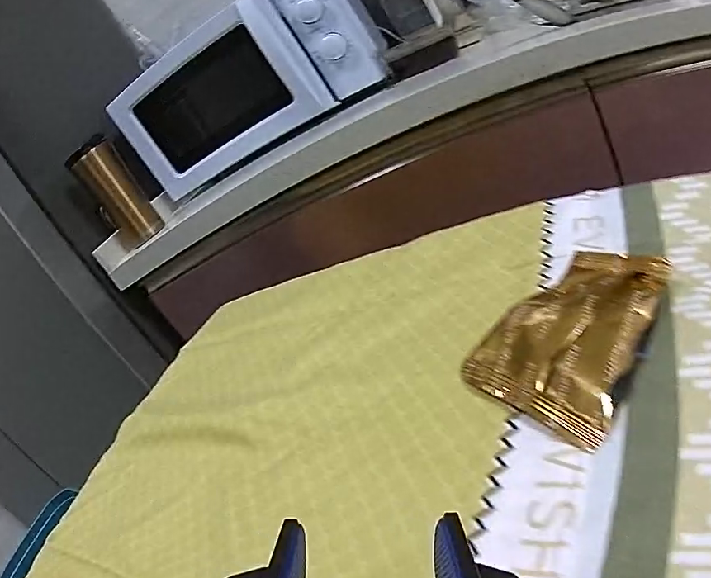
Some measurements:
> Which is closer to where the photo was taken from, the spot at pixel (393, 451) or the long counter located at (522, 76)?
I'd say the spot at pixel (393, 451).
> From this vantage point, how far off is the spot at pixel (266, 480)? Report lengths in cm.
About 25.3 centimetres.
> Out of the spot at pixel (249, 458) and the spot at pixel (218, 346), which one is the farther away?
The spot at pixel (218, 346) is deeper.
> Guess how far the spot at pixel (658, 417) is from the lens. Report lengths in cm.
Around 16.5 centimetres.
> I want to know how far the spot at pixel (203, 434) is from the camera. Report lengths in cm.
Depth: 32.7 centimetres.
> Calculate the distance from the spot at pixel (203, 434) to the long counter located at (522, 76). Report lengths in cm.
That's roughly 51.1 centimetres.
